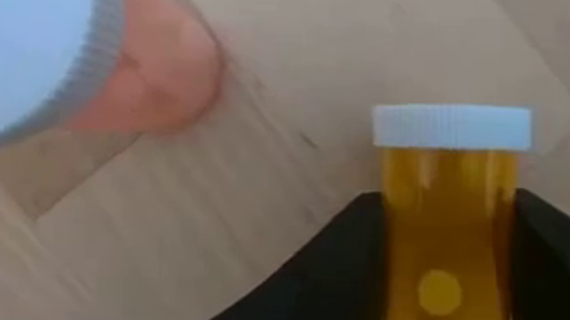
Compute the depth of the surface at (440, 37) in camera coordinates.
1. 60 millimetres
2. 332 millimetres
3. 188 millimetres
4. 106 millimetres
4. 106 millimetres
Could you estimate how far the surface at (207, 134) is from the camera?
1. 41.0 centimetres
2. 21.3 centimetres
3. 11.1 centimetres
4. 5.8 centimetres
3. 11.1 centimetres
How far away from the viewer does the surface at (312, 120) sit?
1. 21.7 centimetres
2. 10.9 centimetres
2. 10.9 centimetres
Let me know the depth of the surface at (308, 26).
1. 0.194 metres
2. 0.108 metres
2. 0.108 metres
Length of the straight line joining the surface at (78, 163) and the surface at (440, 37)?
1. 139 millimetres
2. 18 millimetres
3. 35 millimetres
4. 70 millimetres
4. 70 millimetres
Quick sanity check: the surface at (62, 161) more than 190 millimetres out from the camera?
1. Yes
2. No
2. No
